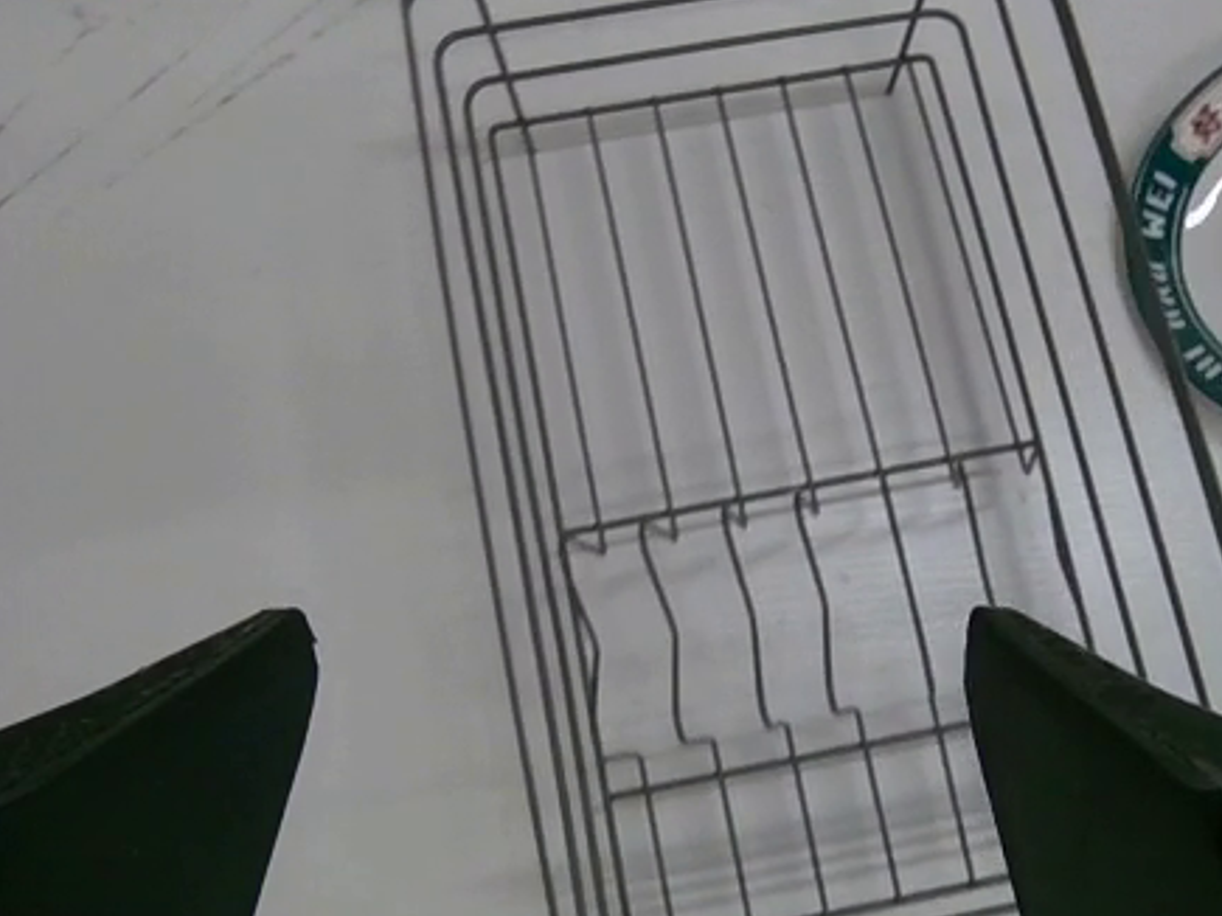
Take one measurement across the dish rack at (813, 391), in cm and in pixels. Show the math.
True span ≈ 32.1 cm
Opposite edges: (485, 524), (1185, 401)
Span in pixels = sqrt((1185 - 485)^2 + (524 - 401)^2) = 711 px
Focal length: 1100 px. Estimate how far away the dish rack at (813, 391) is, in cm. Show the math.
Depth = focal length * true span / span in pixels = 1100 * 32.1 / 711 = 49.7 cm
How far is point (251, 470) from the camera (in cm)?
48.3
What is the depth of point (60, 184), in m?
0.512
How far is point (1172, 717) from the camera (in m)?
0.100
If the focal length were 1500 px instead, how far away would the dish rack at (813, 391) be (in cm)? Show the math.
Depth = focal length * true span / span in pixels = 1500 * 32.1 / 711 = 67.7 cm
